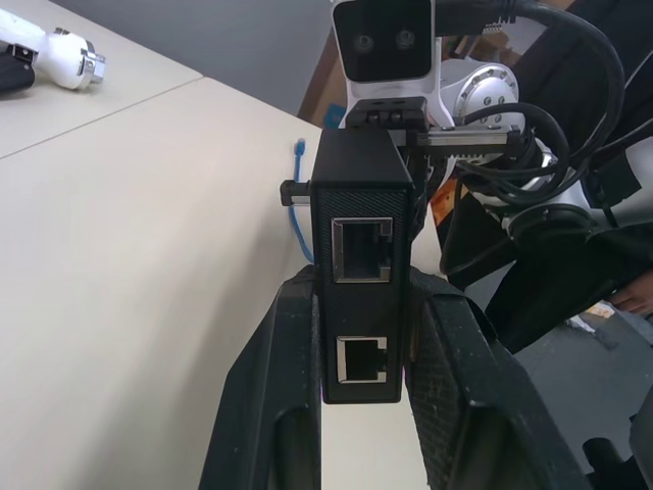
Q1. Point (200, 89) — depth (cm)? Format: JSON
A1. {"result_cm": 55.0}

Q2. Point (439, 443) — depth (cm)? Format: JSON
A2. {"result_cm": 6.6}

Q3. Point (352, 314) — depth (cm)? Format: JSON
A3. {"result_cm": 8.7}

